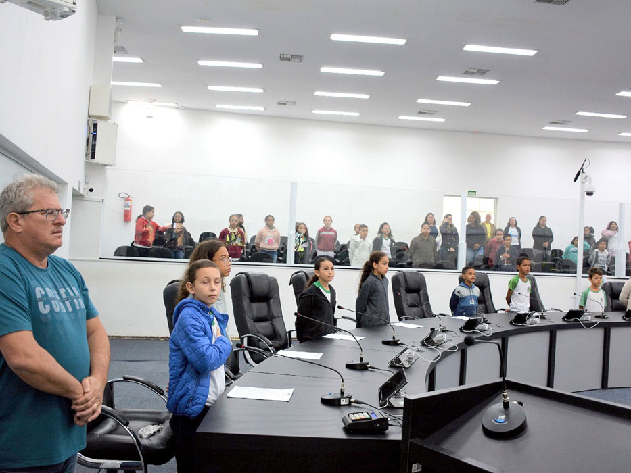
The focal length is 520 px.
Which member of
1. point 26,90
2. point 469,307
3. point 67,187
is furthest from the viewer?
point 469,307

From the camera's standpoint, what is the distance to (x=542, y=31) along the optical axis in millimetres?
5898

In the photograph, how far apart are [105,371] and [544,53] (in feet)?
21.6

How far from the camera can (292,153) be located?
10.5 metres

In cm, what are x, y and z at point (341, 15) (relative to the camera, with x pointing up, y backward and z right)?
(247, -577, 29)

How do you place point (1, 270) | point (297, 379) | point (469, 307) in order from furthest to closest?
point (469, 307) → point (297, 379) → point (1, 270)

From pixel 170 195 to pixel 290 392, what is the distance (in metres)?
5.58

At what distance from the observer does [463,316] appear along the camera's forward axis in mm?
5415

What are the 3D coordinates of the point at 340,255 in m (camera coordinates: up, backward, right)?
(-0.29, -7.78, 0.38)

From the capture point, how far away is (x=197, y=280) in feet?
7.34

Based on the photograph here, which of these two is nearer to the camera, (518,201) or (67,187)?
(67,187)

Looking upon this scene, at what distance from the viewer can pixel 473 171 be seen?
36.1 ft

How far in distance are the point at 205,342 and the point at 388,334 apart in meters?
2.05

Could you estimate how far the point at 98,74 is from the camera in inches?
226

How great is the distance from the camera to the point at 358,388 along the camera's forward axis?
2234 mm

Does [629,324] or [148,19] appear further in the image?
[148,19]

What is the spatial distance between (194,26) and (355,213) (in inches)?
135

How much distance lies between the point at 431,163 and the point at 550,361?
664cm

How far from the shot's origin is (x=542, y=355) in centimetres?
481

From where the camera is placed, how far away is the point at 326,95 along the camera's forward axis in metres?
8.74

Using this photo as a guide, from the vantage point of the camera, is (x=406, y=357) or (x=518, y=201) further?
(x=518, y=201)

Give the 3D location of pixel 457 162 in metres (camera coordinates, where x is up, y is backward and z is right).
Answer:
(1.58, -10.99, 3.02)

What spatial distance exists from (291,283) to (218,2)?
10.7 feet
